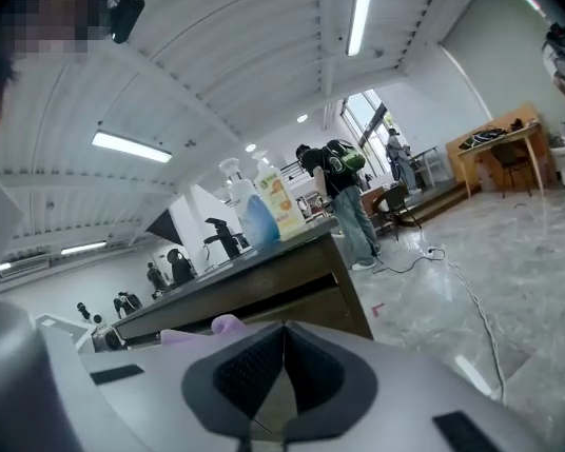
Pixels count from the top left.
How far does the camera sit from the spot at x=404, y=261?
I'd say 1.32 m.
Report the depth value at the spot at x=348, y=204.
I'd say 1.61 m.
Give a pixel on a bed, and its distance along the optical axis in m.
I can't see the bed here.
Has the person located at x=344, y=200 got more than 4 m of space between it and the camera? (yes/no)
no
